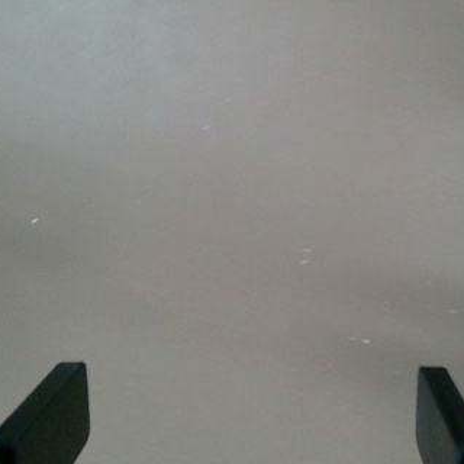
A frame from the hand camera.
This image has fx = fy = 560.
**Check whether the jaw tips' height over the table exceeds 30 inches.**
No.

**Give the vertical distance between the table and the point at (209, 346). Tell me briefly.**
It's 0.0 inches up.

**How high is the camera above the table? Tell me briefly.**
The camera is at 20.9 inches.

